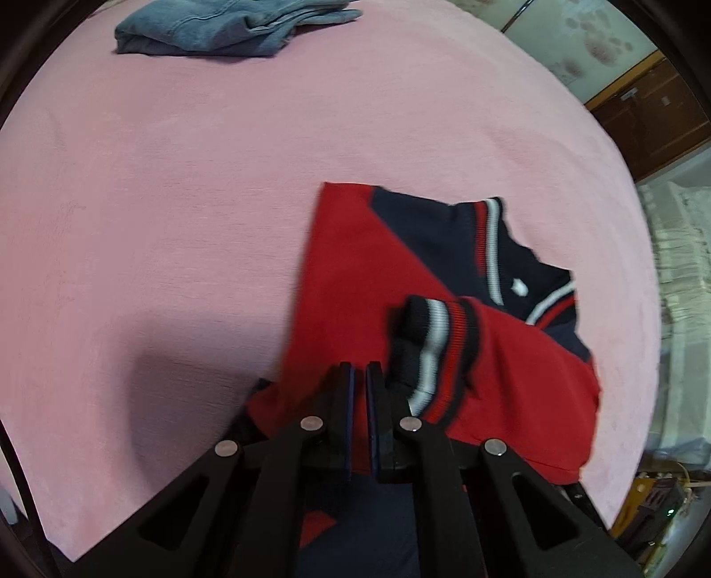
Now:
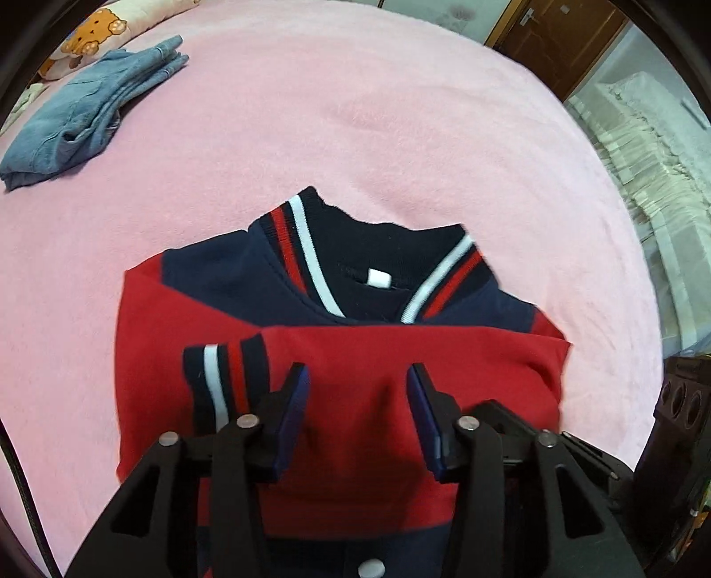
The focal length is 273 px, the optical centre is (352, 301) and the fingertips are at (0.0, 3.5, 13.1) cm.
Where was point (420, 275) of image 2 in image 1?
[538, 296]
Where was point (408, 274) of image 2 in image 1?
[532, 292]
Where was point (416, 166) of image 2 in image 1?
[543, 210]
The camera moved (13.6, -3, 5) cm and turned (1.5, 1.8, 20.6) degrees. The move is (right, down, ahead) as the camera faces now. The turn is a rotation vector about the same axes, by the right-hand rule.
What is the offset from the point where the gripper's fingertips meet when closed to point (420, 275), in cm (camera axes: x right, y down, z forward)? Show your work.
Match in image 1: (538, 296)
Lens distortion: too large to triangulate
Estimated depth ≈ 14.4 cm
Right of the camera = (x - centre x) · depth / focal length = (420 - 352) · 14.4 / 273 = 3.6 cm
Down from the camera = (y - centre y) · depth / focal length = (275 - 301) · 14.4 / 273 = -1.4 cm
From the fingertips = (right, down, depth) - fingertips = (3.6, -1.4, 14.4) - (0.0, 3.5, 13.1) = (3.6, -4.9, 1.3) cm
Between the fingers? no
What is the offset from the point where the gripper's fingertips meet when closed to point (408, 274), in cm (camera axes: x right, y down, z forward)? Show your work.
Match in image 1: (532, 292)
Lens distortion: too large to triangulate
Estimated depth ≈ 14.4 cm
Right of the camera = (x - centre x) · depth / focal length = (408 - 352) · 14.4 / 273 = 3.0 cm
Down from the camera = (y - centre y) · depth / focal length = (274 - 301) · 14.4 / 273 = -1.4 cm
From the fingertips = (right, down, depth) - fingertips = (3.0, -1.4, 14.4) - (0.0, 3.5, 13.1) = (3.0, -4.9, 1.3) cm
Between the fingers? no
